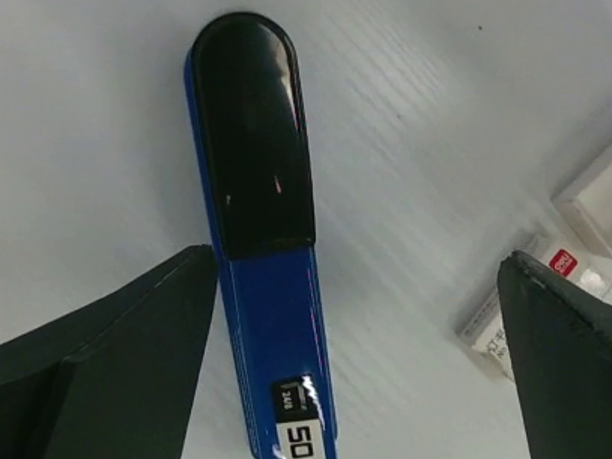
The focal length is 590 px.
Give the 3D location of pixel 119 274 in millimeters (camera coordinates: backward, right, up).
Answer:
(-206, -63, -15)

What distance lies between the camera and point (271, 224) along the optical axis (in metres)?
0.160

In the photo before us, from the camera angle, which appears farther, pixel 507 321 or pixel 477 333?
pixel 477 333

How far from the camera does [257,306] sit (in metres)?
0.169

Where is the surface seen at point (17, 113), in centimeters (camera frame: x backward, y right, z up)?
(-19.5, -9.3, 3.8)

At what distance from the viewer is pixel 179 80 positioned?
20.0 centimetres

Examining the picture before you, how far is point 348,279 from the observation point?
0.711ft

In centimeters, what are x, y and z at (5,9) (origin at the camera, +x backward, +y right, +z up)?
(-19.0, -9.6, 7.1)

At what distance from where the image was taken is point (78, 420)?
0.083 metres

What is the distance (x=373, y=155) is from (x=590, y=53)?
0.097 m

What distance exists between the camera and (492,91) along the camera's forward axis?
0.707 feet

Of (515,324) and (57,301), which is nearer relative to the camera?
(515,324)

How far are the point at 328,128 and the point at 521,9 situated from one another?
88mm

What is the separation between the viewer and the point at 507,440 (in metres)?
0.234

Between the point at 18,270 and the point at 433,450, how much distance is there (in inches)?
6.45

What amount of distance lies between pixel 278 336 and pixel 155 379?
0.064 metres

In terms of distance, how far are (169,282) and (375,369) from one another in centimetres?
12.2

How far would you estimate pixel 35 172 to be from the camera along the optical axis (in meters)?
0.198

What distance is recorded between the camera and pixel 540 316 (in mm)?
114

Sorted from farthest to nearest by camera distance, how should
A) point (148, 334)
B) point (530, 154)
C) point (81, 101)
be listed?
point (530, 154) > point (81, 101) > point (148, 334)

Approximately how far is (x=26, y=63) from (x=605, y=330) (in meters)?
0.186

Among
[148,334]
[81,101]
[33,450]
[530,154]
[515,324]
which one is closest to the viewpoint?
[33,450]

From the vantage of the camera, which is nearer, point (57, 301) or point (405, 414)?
point (57, 301)
